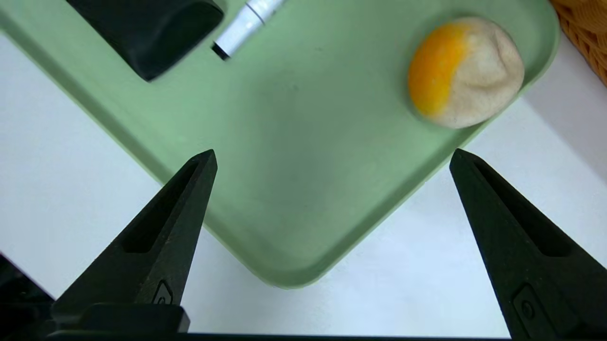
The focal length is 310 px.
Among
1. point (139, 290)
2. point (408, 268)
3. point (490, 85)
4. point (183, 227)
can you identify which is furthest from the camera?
point (408, 268)

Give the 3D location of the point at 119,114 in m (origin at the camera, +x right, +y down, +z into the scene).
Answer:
(-0.134, -0.042, 0.220)

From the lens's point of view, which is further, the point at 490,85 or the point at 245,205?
the point at 245,205

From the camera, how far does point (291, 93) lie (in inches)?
8.45

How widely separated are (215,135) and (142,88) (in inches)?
2.38

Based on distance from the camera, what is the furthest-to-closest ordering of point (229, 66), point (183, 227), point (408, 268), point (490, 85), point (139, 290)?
point (408, 268) → point (229, 66) → point (490, 85) → point (183, 227) → point (139, 290)

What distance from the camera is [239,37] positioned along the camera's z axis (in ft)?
0.645

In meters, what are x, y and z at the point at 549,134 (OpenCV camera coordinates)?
(0.174, -0.028, 0.218)

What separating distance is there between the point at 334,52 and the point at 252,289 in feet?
0.610

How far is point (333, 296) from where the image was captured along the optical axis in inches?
9.38

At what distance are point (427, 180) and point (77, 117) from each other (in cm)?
25.7

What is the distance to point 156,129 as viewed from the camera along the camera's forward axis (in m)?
0.221

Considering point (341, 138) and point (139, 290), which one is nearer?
point (139, 290)

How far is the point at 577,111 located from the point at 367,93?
14.9cm

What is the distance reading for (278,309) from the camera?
0.241m

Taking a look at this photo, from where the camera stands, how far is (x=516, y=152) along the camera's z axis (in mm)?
220

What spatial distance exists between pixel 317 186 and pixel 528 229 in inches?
5.99

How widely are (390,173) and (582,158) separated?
13.8 centimetres

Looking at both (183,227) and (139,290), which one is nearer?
(139,290)

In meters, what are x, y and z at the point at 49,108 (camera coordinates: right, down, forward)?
(-0.187, -0.047, 0.222)

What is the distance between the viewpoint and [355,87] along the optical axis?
0.700 ft

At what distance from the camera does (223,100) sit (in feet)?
0.710

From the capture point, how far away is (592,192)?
0.733ft
